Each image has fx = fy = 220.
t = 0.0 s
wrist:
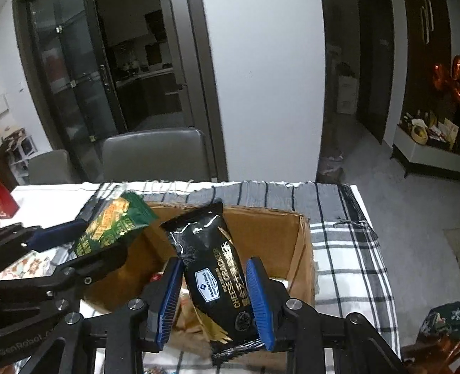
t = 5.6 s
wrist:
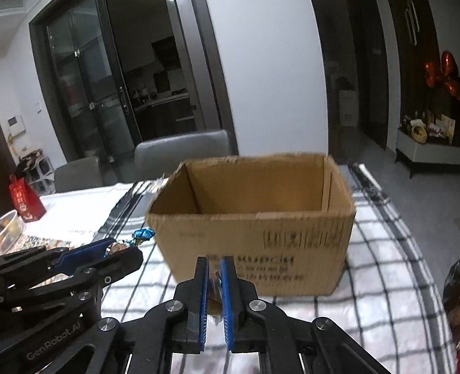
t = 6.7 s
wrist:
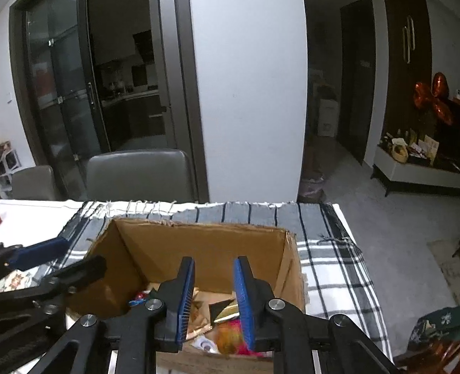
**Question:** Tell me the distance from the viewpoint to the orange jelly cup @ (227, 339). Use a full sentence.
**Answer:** The distance between the lens and the orange jelly cup @ (227, 339) is 23.7 cm.

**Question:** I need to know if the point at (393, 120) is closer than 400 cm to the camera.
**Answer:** yes

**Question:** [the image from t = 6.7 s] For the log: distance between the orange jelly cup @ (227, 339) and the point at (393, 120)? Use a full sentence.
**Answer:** Measured in 3D, the distance from the orange jelly cup @ (227, 339) to the point at (393, 120) is 243.3 cm.

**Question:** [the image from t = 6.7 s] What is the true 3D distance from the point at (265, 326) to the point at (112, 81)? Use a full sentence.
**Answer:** As the crow flies, the point at (265, 326) to the point at (112, 81) is 404.2 cm.

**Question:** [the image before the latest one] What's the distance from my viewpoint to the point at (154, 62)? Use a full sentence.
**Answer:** Measured from the camera, the point at (154, 62) is 310.9 cm away.

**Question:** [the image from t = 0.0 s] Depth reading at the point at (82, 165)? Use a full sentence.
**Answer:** The image puts the point at (82, 165) at a depth of 172.5 cm.

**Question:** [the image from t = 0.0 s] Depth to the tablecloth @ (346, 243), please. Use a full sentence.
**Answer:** Along the camera's viewing axis, the tablecloth @ (346, 243) is 36.1 cm out.

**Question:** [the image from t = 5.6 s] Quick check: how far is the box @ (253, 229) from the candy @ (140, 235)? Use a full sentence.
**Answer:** The box @ (253, 229) and the candy @ (140, 235) sit about 10.9 cm from each other.

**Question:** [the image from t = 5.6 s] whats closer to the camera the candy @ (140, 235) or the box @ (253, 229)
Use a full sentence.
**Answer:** In the comparison between the candy @ (140, 235) and the box @ (253, 229), the closer to the camera is the candy.

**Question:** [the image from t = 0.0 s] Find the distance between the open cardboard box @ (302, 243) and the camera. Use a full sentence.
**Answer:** The scene depth at the open cardboard box @ (302, 243) is 21.6 cm.

